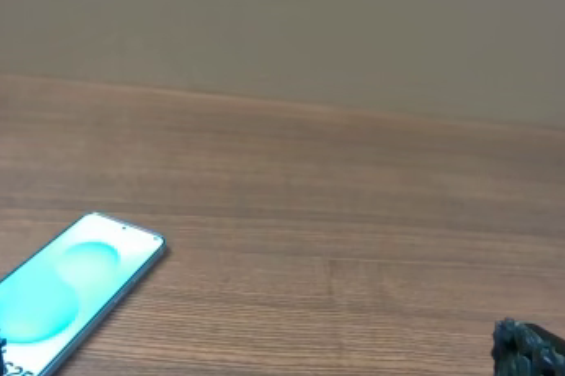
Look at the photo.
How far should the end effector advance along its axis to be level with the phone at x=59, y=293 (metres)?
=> ~0.181 m
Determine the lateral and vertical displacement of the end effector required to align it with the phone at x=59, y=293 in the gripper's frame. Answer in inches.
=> left by 4.7 in, down by 5.6 in
